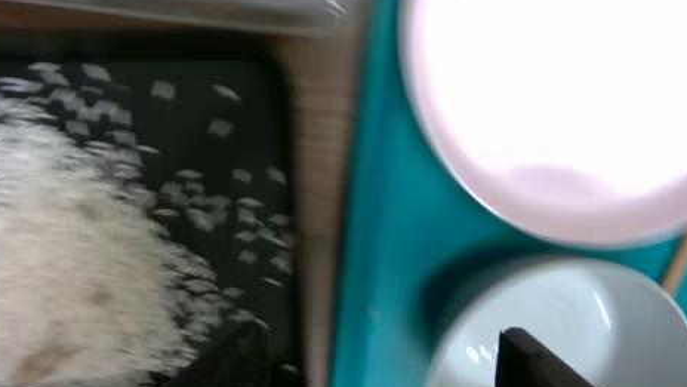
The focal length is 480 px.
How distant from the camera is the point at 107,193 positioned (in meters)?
0.22

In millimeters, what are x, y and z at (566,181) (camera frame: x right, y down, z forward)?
(106, -6, 221)

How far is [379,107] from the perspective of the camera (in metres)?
0.21

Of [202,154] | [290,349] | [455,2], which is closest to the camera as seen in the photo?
[455,2]

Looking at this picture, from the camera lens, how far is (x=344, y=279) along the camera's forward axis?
23.1cm

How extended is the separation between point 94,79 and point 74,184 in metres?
0.05

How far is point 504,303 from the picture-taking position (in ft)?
0.78

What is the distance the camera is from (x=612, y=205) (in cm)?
22.3

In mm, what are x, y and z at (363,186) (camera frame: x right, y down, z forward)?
(9, -3, 215)

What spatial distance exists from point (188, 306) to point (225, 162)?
7.2 cm

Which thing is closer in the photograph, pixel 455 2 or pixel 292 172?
pixel 455 2

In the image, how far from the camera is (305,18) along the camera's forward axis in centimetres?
20.6

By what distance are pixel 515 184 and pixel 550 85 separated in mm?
48

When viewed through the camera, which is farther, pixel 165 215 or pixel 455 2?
pixel 165 215

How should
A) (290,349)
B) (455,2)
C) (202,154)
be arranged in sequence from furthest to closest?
1. (290,349)
2. (202,154)
3. (455,2)

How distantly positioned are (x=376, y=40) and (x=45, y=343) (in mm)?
205

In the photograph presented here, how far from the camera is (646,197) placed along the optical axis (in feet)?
0.73

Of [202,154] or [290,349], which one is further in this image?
[290,349]

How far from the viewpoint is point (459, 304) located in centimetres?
23.6

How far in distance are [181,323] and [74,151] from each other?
92mm

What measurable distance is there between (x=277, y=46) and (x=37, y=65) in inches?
3.92

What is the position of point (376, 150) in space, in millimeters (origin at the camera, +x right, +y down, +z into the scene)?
(15, -19, 215)

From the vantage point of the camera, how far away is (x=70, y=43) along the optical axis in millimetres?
207
